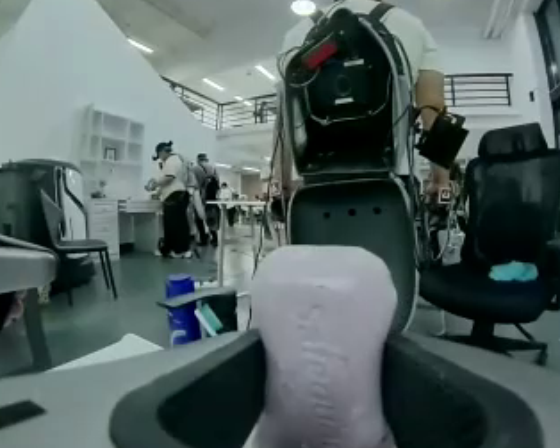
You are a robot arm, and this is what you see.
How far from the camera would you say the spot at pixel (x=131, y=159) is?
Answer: Roughly 342.3 centimeters.
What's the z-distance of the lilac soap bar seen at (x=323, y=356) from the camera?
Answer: Roughly 9.4 centimeters.
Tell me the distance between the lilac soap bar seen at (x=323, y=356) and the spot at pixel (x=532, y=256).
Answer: Roughly 125.9 centimeters.
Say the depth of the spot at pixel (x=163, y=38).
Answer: Roughly 564.3 centimeters.
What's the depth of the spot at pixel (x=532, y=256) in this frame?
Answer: Roughly 82.6 centimeters.
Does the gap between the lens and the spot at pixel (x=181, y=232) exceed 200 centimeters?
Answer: Yes.
